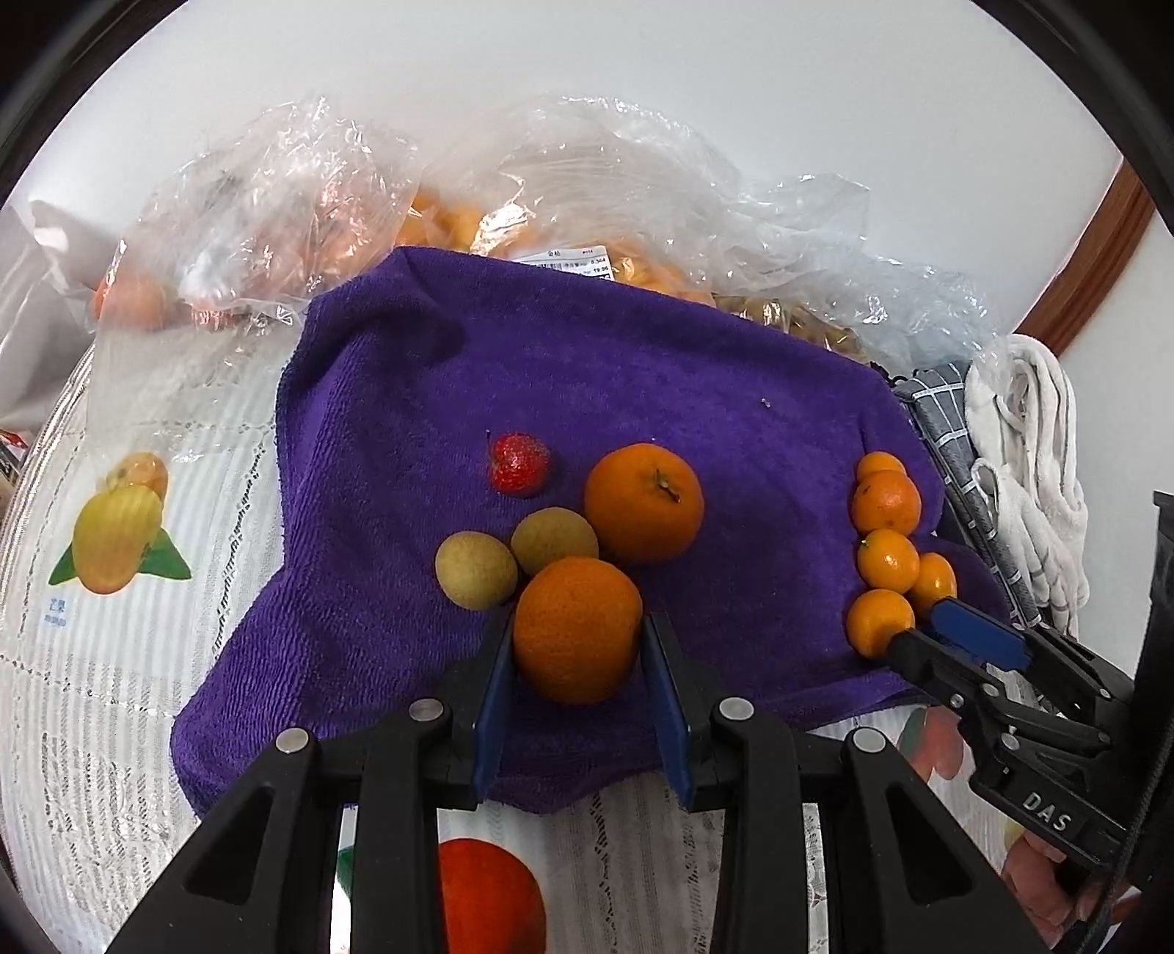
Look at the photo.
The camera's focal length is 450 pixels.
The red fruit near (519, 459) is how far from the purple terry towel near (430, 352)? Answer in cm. About 7.5 centimetres
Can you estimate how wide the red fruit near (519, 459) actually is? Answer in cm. About 2.1 centimetres
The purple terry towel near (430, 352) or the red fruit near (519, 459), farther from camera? The purple terry towel
